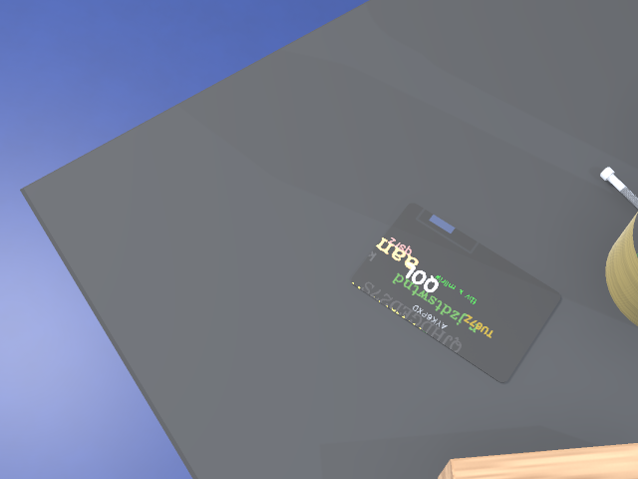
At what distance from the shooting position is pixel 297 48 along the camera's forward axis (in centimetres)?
46.5

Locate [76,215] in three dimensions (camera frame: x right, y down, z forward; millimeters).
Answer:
(-121, -12, 421)

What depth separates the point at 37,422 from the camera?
1.074 metres

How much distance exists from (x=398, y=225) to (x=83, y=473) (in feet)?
2.523

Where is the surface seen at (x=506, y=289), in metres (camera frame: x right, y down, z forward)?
(0.089, 0.024, 0.403)

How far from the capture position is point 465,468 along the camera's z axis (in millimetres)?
326

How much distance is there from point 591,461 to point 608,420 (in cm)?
5.5

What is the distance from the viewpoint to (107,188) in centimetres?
42.8

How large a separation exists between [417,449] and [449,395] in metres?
0.029

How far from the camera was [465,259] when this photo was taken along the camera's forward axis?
0.409m

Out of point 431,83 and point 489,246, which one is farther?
point 431,83

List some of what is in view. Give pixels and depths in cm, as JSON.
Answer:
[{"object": "bolt", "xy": [619, 185], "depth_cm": 42.2}]

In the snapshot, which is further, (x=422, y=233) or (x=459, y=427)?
(x=422, y=233)

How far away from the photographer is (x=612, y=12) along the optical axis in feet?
1.560

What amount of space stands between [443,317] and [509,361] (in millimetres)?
36

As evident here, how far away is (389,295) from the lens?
401mm

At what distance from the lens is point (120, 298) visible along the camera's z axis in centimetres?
40.2
